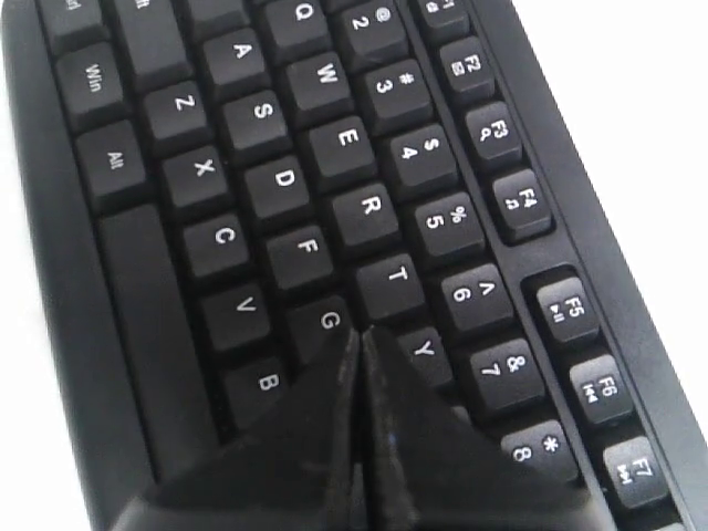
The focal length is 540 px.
Query: Depth check: which is nearer the camera, the spot at pixel column 623, row 22 or the spot at pixel column 325, row 271?
A. the spot at pixel column 623, row 22
B. the spot at pixel column 325, row 271
Result: B
Query: Camera distance of the spot at pixel column 125, row 235?
A. 125.2 cm
B. 14.1 cm
C. 60.5 cm
D. 29.2 cm
Result: B
Query: Tell me how far into the scene the spot at pixel column 268, row 104 sits, measured from the camera.
A. 14.4 cm
B. 150.5 cm
C. 68.9 cm
D. 31.5 cm
Result: A
Query: Say the depth of the spot at pixel column 38, row 116.
A. 7.7 cm
B. 29.6 cm
C. 15.1 cm
Result: C
Query: Tell me the distance between the spot at pixel column 623, row 22 and the spot at pixel column 340, row 189.
A. 10.4 cm
B. 17.2 cm
Result: A
Query: Need depth of the spot at pixel column 622, row 288 from the camera.
A. 13.5 cm
B. 28.4 cm
Result: A
Query: Need depth of the spot at pixel column 340, row 189 from the camera.
A. 14.2 cm
B. 6.4 cm
Result: A
